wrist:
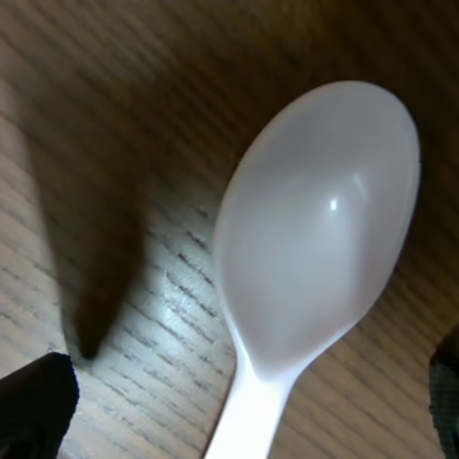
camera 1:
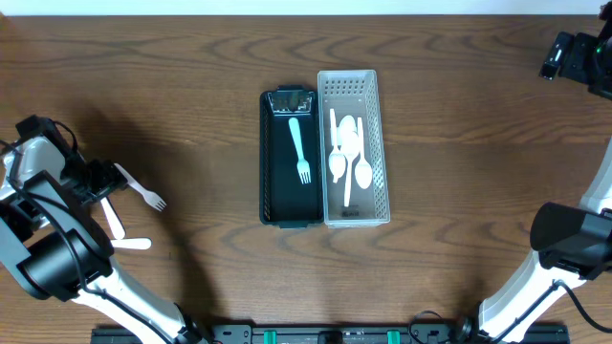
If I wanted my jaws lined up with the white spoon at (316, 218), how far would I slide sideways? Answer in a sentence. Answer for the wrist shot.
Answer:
The left/right gap between the gripper fingers and the white spoon at (316, 218) measures 1.3 centimeters right.
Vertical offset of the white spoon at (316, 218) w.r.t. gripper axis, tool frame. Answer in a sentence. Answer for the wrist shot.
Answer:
The vertical component of the white spoon at (316, 218)'s offset from the gripper axis, in the wrist image, is 4.0 centimeters up.
